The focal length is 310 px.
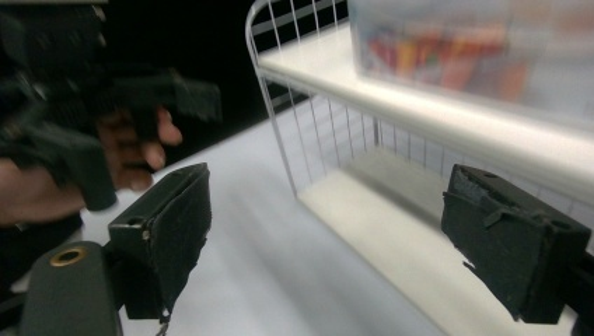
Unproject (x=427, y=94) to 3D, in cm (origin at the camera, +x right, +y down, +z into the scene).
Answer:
(7.9, -4.4, 18.2)

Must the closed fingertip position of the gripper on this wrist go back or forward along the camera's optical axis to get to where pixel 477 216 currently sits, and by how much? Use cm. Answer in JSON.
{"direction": "back", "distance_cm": 3.1}

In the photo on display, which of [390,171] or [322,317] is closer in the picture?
[322,317]

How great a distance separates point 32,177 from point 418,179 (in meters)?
0.39

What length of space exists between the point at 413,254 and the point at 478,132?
0.20m

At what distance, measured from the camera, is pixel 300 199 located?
410 mm

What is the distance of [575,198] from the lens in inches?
4.67

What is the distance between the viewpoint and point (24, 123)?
0.527ft

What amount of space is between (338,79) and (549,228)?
18.3 cm

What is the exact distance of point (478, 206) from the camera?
8.0cm

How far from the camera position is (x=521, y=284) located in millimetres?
68

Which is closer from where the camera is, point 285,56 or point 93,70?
point 93,70

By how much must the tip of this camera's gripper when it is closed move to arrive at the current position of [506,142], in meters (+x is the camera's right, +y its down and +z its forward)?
(0.085, -0.018, 0.023)

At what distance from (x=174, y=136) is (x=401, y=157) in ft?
1.00

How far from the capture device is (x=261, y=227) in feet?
1.31

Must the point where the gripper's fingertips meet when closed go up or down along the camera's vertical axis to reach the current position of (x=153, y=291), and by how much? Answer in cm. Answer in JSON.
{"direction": "down", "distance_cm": 2.0}

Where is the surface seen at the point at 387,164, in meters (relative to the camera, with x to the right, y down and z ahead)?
(0.127, -0.004, 0.427)

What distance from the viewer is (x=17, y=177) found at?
23.3cm

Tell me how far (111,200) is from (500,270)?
6.55 inches

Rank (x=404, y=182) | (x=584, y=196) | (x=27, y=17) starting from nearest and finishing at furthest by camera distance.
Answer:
(x=584, y=196) < (x=27, y=17) < (x=404, y=182)

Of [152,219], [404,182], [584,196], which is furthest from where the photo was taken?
[404,182]

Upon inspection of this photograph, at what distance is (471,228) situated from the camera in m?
0.08

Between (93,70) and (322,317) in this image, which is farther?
(322,317)

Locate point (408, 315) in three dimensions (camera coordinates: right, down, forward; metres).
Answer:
(0.102, 0.135, 0.276)

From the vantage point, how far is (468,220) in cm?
8.5

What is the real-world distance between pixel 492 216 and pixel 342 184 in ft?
1.11

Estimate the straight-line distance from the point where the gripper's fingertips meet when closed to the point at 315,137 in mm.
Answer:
433
